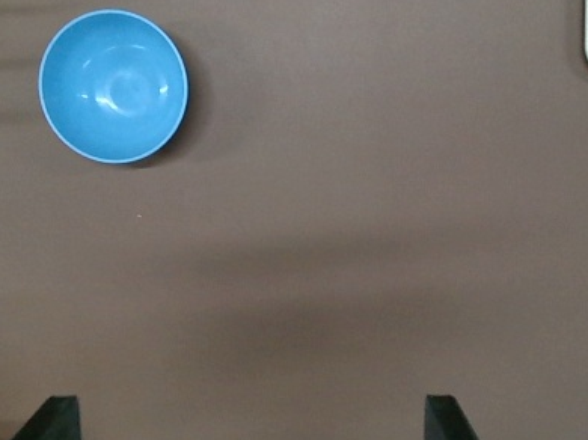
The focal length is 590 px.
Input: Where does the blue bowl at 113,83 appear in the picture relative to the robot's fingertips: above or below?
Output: above
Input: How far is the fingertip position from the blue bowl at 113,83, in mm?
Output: 449
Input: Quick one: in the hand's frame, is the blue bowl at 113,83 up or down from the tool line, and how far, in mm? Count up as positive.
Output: 126
